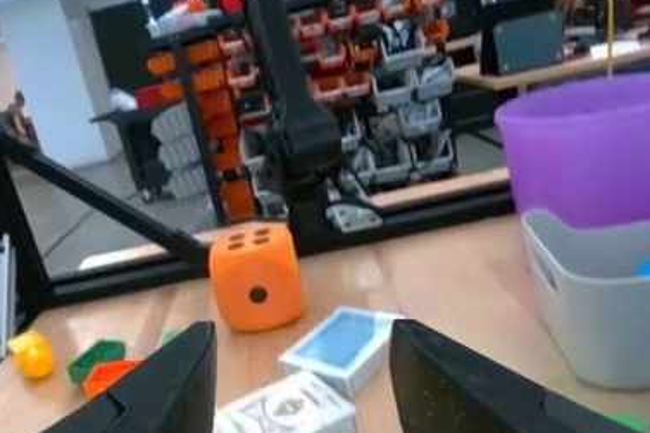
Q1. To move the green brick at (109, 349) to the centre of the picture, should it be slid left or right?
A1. Right

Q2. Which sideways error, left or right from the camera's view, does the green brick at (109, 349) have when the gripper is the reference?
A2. Left

